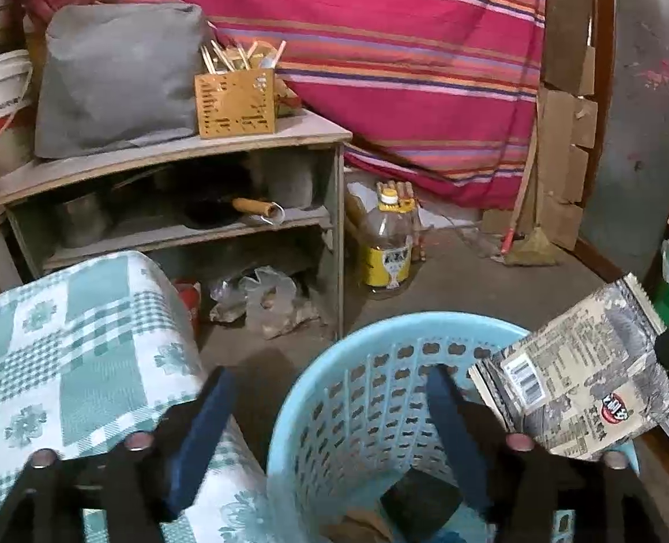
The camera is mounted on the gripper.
> In this image, which is closer: the point at (398, 457) or the point at (324, 444)?
The point at (324, 444).
> closer to camera: the point at (401, 10) or the point at (446, 242)?
The point at (401, 10).
> What distance separates the point at (458, 177) from the camera?
49.4 in.
> From the camera, how far is the point at (40, 339)?
10.5 in.
> How far are the point at (401, 10) and the point at (40, 339) from each other?
45.6 in.
> Work out how far the point at (458, 177) is from the point at (40, 368).
52.5 in.
> I'd like the distance from the camera to the point at (40, 368).
9.3 in.
